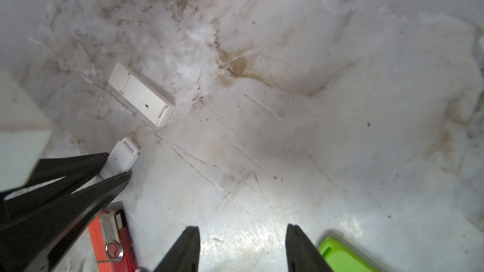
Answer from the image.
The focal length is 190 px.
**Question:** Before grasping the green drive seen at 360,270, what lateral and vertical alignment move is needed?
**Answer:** right by 67 millimeters / down by 34 millimeters

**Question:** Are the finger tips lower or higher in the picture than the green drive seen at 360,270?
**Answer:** higher

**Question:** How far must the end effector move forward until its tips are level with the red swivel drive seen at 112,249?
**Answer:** 35 millimeters

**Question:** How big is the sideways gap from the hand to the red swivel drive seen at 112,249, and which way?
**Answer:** left by 108 millimeters

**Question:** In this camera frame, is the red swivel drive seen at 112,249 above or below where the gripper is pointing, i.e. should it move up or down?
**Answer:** down

